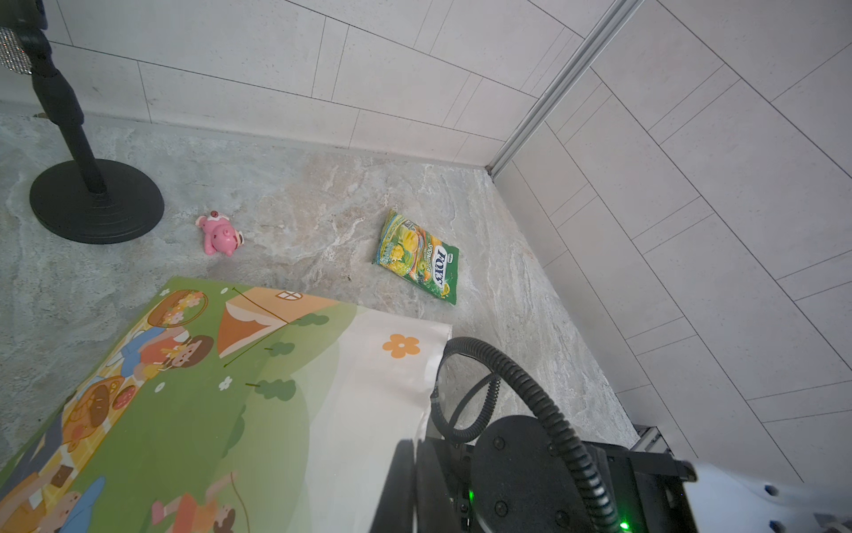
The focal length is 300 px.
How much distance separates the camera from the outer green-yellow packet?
Looks like 547 millimeters.
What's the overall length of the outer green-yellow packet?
It measures roughly 169 millimeters.
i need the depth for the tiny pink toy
Maybe 393 millimeters.
